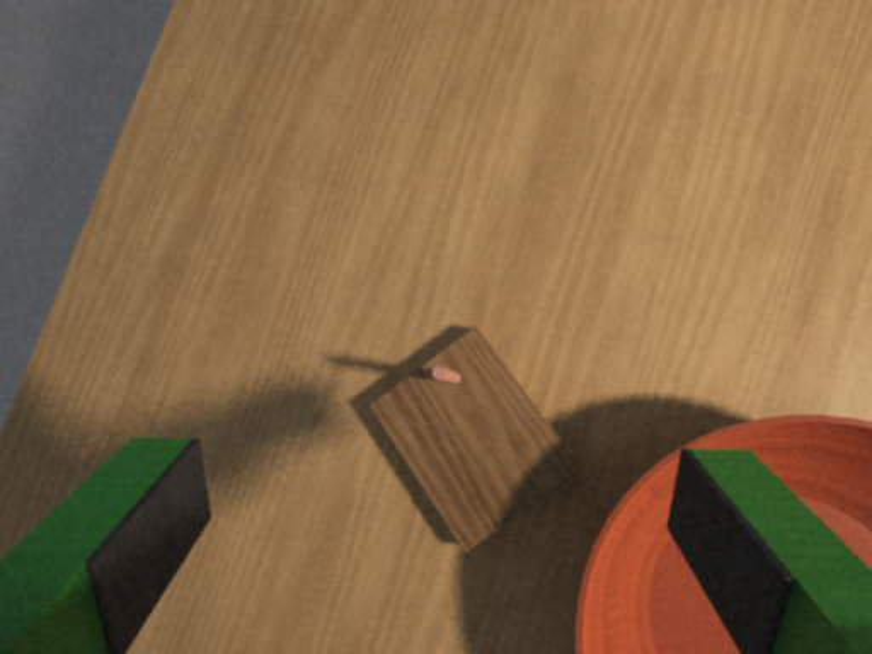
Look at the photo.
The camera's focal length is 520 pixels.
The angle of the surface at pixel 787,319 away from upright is 90 deg.
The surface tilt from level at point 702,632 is 0 deg.
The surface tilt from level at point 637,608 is 38 deg.
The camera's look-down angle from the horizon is 76 deg.
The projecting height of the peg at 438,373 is 4.0 cm.
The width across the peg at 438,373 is 0.5 cm.
